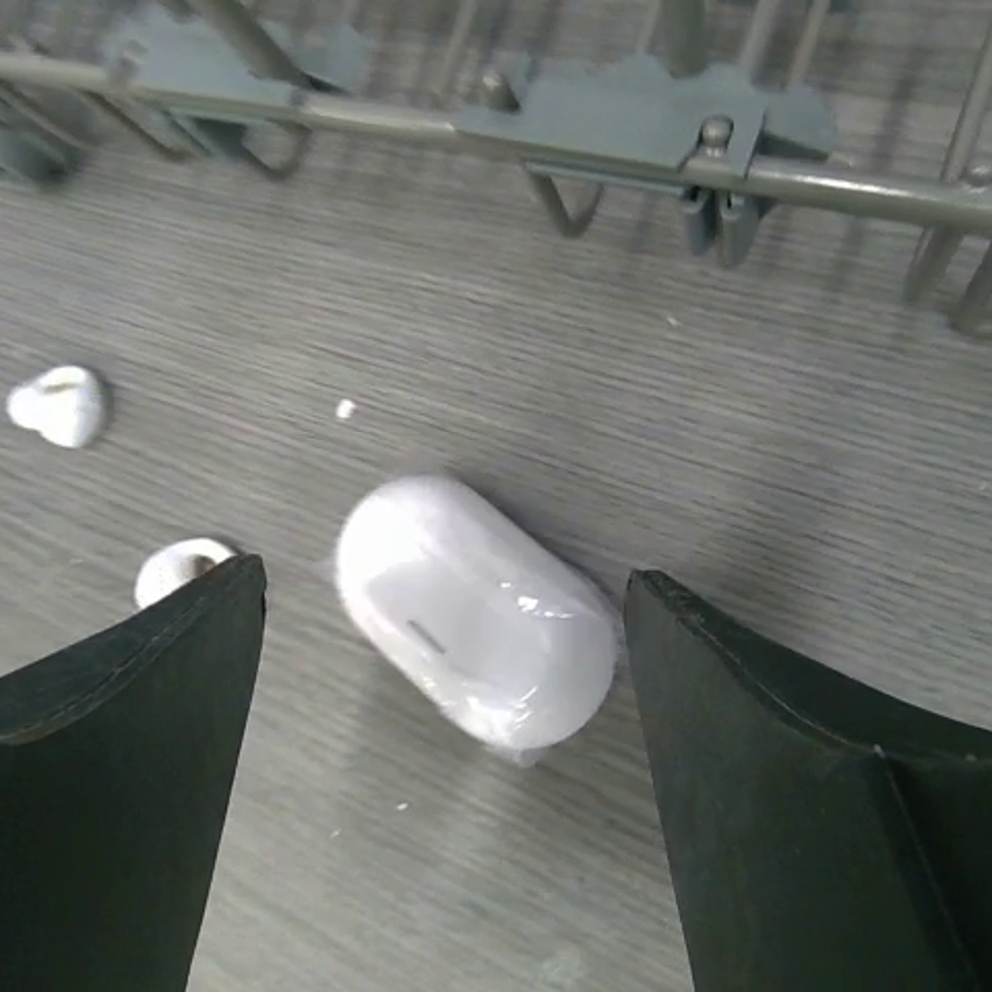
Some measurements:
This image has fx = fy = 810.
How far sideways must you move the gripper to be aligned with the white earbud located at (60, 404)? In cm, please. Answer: I'd say 10.5 centimeters to the left.
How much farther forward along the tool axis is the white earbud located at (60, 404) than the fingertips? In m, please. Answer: It's 0.077 meters.
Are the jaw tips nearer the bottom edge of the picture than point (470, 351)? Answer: Yes.
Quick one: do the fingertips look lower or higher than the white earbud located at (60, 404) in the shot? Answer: The fingertips are lower in the shot.
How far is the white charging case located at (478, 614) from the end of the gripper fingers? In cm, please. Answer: About 1.4 centimeters from the white charging case located at (478, 614).
